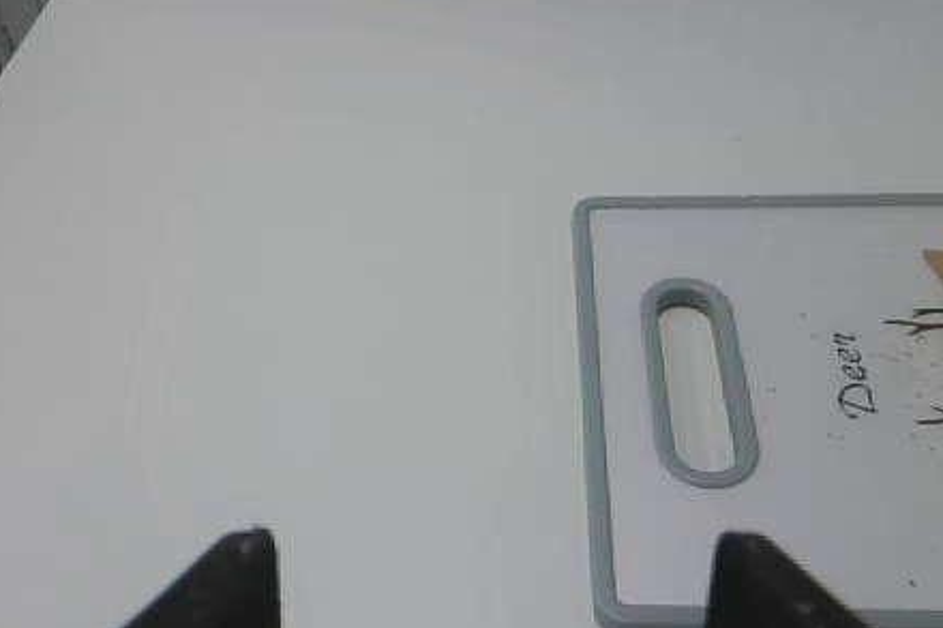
Input: If the robot's other arm moved the board at (864, 444) into line with this gripper, toward which side of the image would it move it?
Output: left
Input: Is advancing the gripper 0.1 m enough to take its fingertips past the board at (864, 444)? (yes/no)
Output: no
